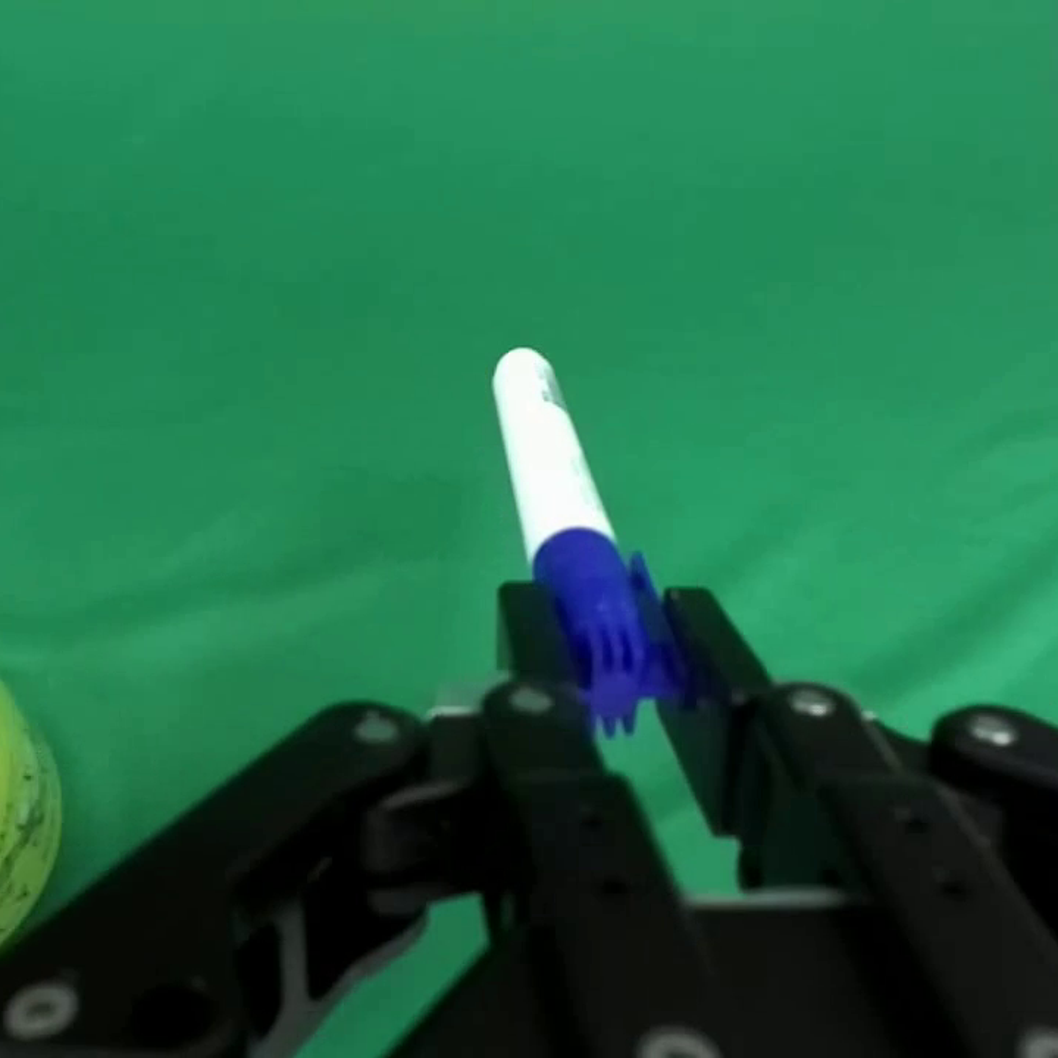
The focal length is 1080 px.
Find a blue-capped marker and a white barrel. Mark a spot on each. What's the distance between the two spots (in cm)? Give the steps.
Blue-capped marker: pixel (600, 589), depth ~ 16.6 cm
White barrel: pixel (554, 490), depth ~ 19.1 cm
Gap in the image plane ~ 1.7 cm
Depth gap = 19.1 - 16.6 = 2.5 cm
Distance = sqrt(gap in the image plane**2 + depth gap**2) = sqrt(1.7**2 + 2.5**2) = 3.0 cm
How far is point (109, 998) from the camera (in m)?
0.083
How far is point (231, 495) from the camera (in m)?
0.328
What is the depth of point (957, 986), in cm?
7.5
